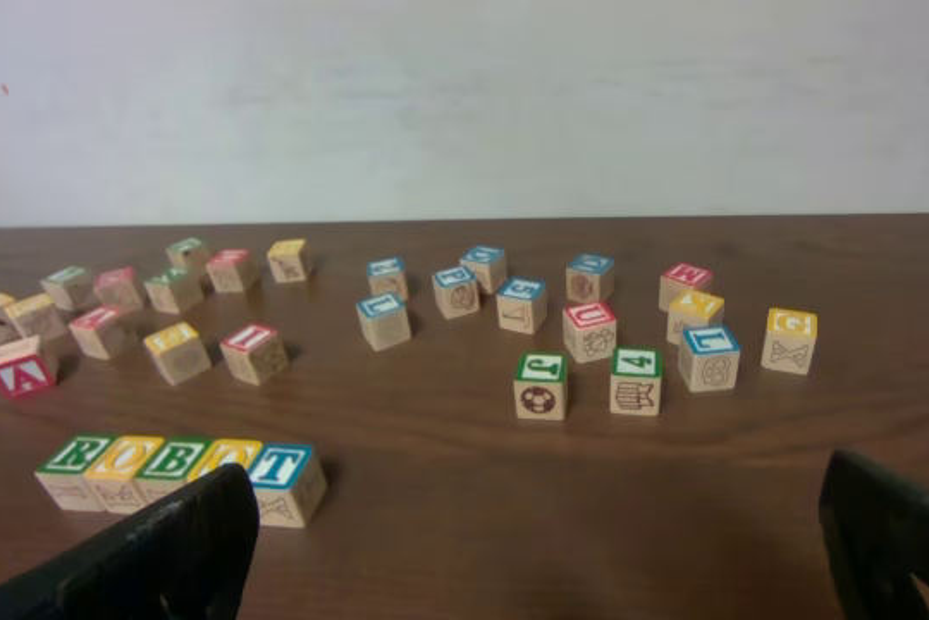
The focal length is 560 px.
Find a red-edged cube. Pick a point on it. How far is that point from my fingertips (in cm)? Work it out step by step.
Where the fingertips would meet: pixel (524, 512), depth: about 9.5 cm
Red-edged cube: pixel (21, 362), depth: about 39.9 cm
Forward = object depth - fingertip depth = 39.9 - 9.5 = 30.4 cm
Right of the fingertips: about -36.3 cm
Down from the fingertips: about 0.5 cm
Distance = sqrt(forward^2 + right^2 + down^2) = sqrt(30.4^2 + (-36.3)^2 + 0.5^2) = 47.4 cm
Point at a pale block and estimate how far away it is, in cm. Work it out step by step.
Position in the image: (587, 319)
Edge pixels: (585, 306), (596, 358)
Span in the image = sqrt((596 - 585)^2 + (358 - 306)^2) = 53 px
Physical span: about 3.8 cm
Depth = focal length * physical span / span in the image = 560 * 3.8 / 53 = 40.2 cm
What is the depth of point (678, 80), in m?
0.54
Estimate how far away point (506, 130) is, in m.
0.59
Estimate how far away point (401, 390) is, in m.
0.39
